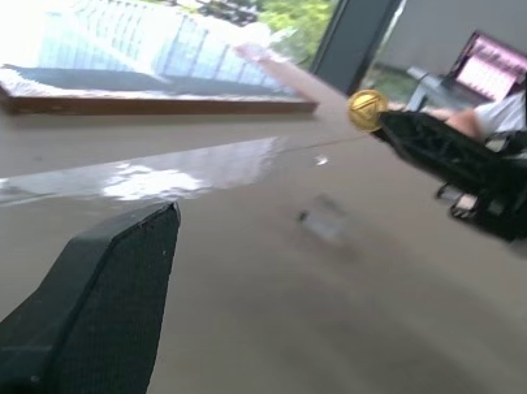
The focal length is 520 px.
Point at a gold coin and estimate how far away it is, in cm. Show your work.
Location: (366, 104)
Endpoints: (357, 127), (373, 90)
Apparent size = √((373 - 357)² + (127 - 90)²) = 40 px
Actual size ≈ 2.5 cm
Depth = focal length · actual size / apparent size = 520 · 2.5 / 40 = 32.5 cm
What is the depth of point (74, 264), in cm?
6.9
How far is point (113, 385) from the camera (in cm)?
7.0
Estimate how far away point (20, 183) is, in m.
0.291
